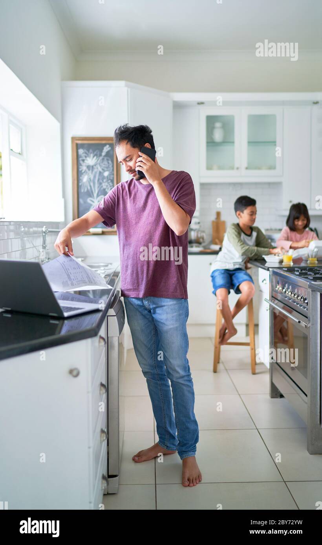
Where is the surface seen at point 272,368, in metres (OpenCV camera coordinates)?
(0.74, 0.64, 2.88)

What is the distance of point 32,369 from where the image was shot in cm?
122

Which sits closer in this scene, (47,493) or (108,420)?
(47,493)

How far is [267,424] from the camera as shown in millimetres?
2494

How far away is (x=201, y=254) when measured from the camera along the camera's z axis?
4266 millimetres

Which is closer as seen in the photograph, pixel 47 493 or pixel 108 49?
pixel 47 493

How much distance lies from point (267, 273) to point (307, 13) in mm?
2503

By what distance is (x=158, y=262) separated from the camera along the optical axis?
5.93ft

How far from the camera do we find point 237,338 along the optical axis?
14.2ft

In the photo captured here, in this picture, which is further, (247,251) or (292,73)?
(292,73)

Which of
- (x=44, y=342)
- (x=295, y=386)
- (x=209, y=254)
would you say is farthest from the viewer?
(x=209, y=254)

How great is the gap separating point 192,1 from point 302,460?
3.48 m

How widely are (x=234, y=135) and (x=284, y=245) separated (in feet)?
5.04

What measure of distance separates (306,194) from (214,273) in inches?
70.7

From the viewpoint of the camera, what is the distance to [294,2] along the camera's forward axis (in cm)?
361

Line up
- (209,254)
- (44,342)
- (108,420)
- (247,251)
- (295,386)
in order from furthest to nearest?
(209,254) > (247,251) > (295,386) > (108,420) > (44,342)

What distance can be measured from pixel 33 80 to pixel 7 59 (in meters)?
0.59

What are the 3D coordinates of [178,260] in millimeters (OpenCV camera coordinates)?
(71, -48, 1792)

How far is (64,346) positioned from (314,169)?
13.7 feet

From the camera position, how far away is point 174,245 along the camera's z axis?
179 centimetres

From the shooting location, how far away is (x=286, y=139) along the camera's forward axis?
4629 mm

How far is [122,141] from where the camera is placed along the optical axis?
5.66ft

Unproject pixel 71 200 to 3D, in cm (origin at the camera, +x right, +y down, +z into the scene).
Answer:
(-84, -67, 404)
